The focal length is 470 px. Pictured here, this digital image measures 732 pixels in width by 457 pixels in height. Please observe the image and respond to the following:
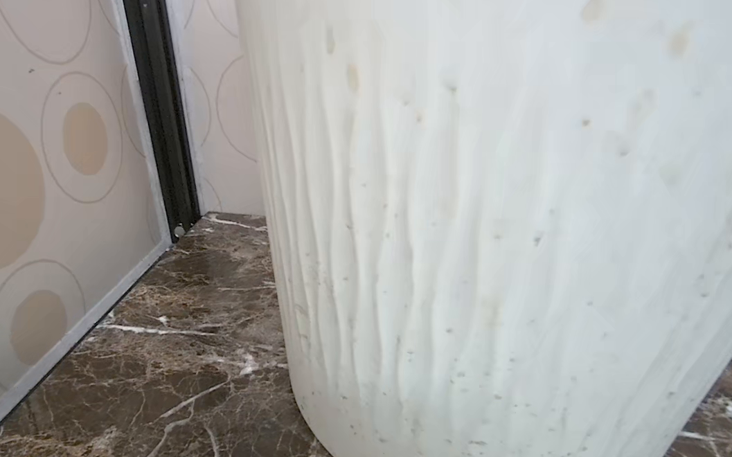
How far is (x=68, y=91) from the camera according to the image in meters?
0.37

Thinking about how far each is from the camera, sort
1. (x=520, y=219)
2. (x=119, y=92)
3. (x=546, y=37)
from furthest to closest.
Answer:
(x=119, y=92), (x=520, y=219), (x=546, y=37)

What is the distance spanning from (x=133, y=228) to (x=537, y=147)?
0.44 m

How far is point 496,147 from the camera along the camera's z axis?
130 millimetres

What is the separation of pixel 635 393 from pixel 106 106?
45.0 centimetres

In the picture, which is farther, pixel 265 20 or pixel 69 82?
pixel 69 82

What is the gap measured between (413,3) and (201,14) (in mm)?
411

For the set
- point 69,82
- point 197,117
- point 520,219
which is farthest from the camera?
point 197,117

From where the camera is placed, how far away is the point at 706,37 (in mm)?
115

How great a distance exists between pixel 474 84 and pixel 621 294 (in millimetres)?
75

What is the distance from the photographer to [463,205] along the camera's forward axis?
0.460 ft

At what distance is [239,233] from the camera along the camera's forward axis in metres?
0.46

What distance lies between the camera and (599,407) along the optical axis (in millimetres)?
174

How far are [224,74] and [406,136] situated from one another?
40.3cm

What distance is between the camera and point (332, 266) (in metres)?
0.17

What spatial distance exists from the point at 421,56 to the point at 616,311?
93mm

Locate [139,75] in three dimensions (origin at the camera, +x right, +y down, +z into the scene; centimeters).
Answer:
(-23.1, -14.3, 45.8)

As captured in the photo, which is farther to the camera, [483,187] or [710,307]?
[710,307]

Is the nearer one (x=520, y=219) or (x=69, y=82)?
(x=520, y=219)

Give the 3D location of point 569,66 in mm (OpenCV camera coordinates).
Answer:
(45, -34, 118)

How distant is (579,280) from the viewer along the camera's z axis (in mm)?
145

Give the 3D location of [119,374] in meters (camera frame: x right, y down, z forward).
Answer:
(-0.165, 0.091, 0.282)

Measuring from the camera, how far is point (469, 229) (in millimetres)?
143
